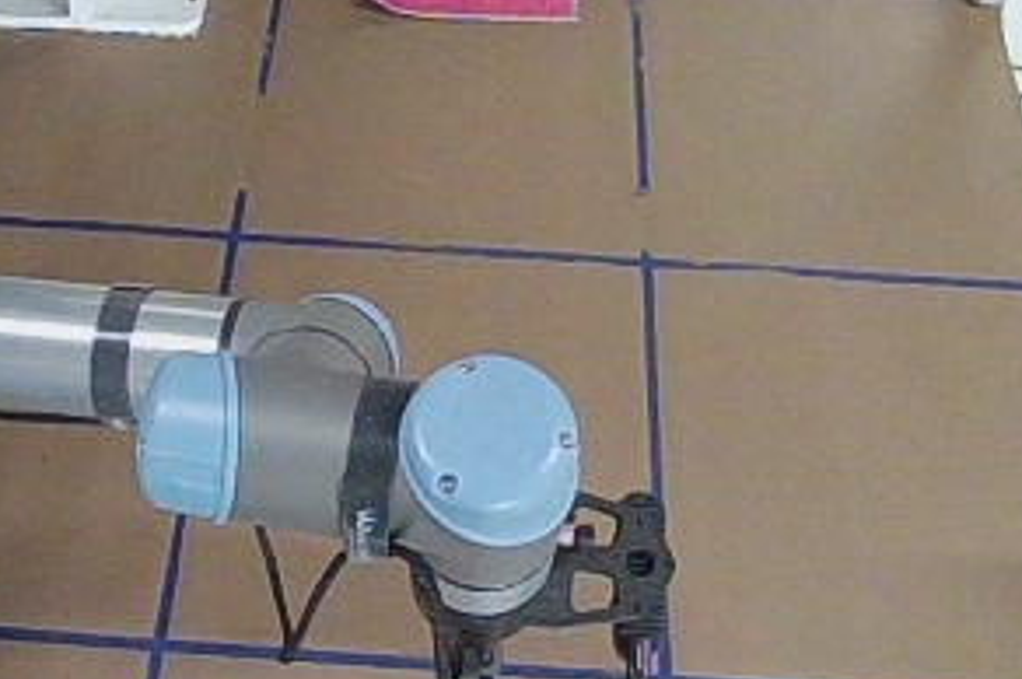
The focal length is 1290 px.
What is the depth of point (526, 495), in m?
0.525
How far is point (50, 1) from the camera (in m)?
1.419
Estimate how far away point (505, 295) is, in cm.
121.2
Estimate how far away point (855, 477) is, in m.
1.109
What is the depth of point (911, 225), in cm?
126.5
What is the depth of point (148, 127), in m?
1.335
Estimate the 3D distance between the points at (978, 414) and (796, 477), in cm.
18.1
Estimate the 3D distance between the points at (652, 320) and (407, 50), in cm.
41.7
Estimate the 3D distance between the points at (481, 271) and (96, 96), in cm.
45.5
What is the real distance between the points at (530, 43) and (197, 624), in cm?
71.4
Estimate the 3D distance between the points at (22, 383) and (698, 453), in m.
0.629
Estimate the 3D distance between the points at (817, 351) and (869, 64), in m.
0.385
